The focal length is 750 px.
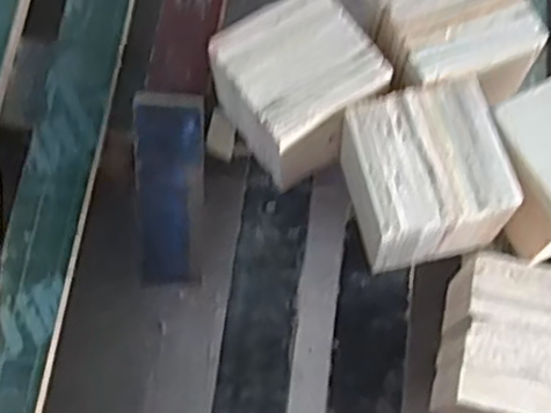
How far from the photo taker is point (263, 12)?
1.731ft

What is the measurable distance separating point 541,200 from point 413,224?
8.4 cm

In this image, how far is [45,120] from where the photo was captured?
0.602 m

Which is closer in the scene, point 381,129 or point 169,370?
point 381,129

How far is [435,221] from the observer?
476 millimetres

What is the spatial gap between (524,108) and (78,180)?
0.331m

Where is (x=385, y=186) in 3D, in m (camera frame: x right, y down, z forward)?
(0.070, -0.013, 0.481)

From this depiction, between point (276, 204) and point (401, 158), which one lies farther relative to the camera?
point (276, 204)

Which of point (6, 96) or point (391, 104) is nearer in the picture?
point (391, 104)

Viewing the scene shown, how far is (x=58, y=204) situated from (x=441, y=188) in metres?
0.290

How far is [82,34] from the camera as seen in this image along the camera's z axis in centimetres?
62.9

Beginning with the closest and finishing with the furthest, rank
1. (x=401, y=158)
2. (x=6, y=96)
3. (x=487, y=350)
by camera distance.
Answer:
(x=487, y=350)
(x=401, y=158)
(x=6, y=96)

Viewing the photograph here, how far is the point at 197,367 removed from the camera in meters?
0.654

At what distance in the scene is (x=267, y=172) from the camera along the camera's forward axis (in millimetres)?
580

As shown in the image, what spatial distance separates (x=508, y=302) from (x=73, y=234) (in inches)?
12.61

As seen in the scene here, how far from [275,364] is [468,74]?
0.240 m

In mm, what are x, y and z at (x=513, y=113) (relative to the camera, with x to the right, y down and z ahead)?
(155, -61, 497)

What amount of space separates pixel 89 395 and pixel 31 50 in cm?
29.9

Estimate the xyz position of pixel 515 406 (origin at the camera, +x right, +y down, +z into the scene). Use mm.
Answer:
(137, 115, 429)

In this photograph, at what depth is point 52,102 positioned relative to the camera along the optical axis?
1.992 feet

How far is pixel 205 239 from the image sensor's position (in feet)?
2.131

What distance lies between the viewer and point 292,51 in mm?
517

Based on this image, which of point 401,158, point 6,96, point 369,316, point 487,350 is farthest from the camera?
point 6,96
